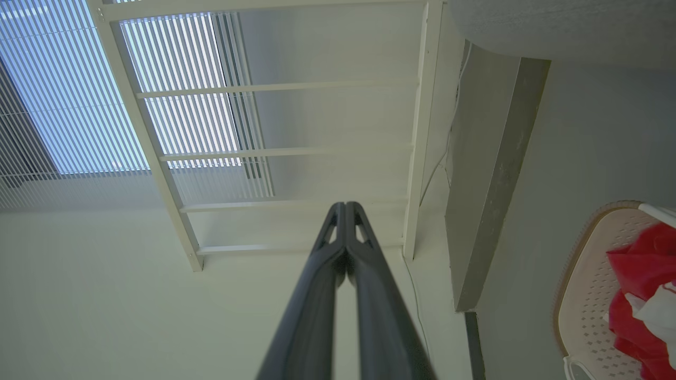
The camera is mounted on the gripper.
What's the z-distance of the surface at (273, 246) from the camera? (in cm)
Depth: 103.2 cm.
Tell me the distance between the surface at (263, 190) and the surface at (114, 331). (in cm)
Approximately 80.2 cm.
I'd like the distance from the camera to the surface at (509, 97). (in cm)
It's roughly 60.1 cm from the lens.
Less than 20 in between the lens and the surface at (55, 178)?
nope
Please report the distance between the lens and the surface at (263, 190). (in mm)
The camera is 1095 mm from the surface at (263, 190).
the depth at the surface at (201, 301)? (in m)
Estimated at 1.004 m.
